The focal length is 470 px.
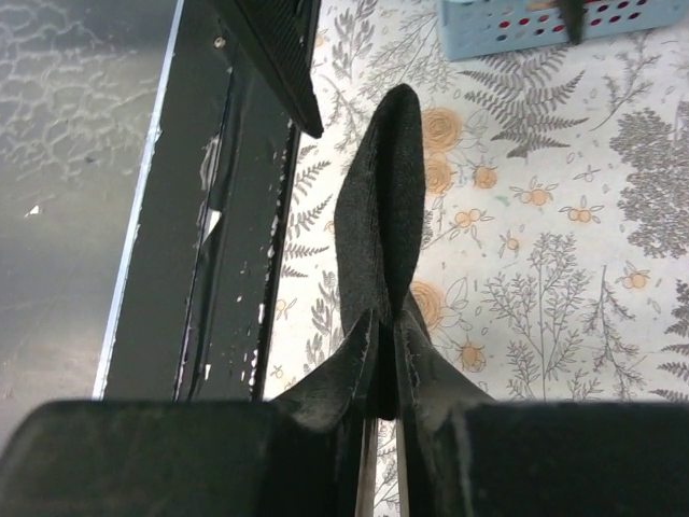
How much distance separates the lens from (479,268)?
346 mm

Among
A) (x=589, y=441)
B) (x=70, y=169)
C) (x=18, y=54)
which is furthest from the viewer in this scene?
(x=18, y=54)

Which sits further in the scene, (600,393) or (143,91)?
(143,91)

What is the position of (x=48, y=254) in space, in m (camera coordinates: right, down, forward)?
(-0.250, -0.003, 0.421)

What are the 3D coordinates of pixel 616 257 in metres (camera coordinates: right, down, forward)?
(0.202, -0.001, 0.327)

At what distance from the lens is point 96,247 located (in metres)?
0.41

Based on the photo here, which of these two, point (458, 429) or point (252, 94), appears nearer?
point (458, 429)

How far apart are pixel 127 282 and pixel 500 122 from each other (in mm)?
331

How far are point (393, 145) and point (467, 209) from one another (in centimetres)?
23.0

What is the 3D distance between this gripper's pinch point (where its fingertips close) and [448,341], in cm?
20.5

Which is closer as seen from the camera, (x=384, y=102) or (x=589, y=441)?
(x=589, y=441)

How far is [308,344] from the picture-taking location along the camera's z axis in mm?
359

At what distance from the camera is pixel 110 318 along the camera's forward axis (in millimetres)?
395

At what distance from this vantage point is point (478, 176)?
362 millimetres

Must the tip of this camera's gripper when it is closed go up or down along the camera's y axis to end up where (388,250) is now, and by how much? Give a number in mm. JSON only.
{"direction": "up", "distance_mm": 22}

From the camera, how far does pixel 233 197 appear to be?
399 millimetres

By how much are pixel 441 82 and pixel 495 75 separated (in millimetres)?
45

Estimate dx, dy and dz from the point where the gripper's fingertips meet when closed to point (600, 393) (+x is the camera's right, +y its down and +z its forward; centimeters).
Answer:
(16.6, 7.5, 16.0)

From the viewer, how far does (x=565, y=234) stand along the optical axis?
0.34m

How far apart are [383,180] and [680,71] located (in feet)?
1.16

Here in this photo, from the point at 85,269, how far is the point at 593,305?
40.7 cm

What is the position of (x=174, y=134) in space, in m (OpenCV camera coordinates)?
(-0.146, -0.109, 0.422)

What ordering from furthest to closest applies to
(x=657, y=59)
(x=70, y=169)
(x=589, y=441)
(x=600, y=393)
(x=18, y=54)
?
(x=18, y=54)
(x=70, y=169)
(x=657, y=59)
(x=600, y=393)
(x=589, y=441)

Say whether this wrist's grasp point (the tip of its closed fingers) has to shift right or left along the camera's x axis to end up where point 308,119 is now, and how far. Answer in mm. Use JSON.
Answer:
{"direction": "left", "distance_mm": 25}

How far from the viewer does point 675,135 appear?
0.34 m

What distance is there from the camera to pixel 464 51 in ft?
1.23
